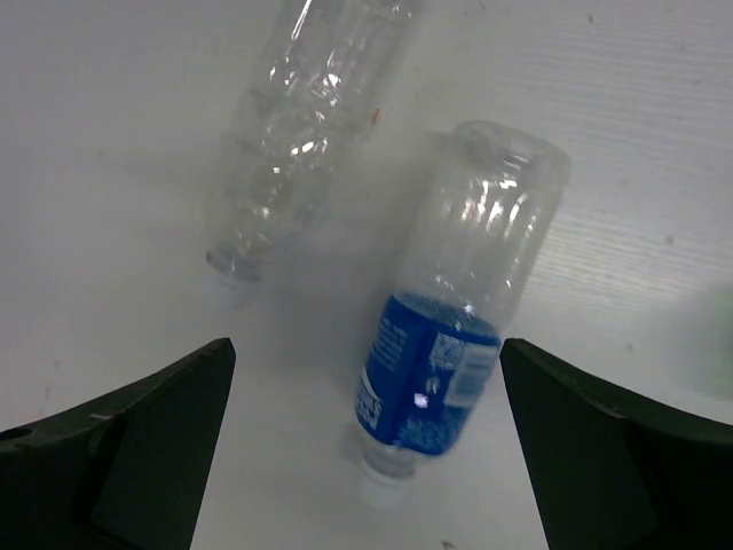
(1) Need depth of the plain bottle at (299, 125) from the camera. Reply in plain English.
Solution: The distance between the camera and the plain bottle at (299, 125) comes out to 277 millimetres.
(2) what is distance between the blue-labelled bottle at (459, 311) and the spot at pixel (267, 300)
Reply in plain English.
Solution: The blue-labelled bottle at (459, 311) and the spot at pixel (267, 300) are 129 millimetres apart.
(3) Say the depth of the spot at pixel (46, 25). Reply in plain English.
Solution: The spot at pixel (46, 25) sits 297 millimetres from the camera.
(4) What's the z-distance of the blue-labelled bottle at (459, 311) from the camera? Reply in plain English.
Solution: The estimated depth of the blue-labelled bottle at (459, 311) from the camera is 227 millimetres.
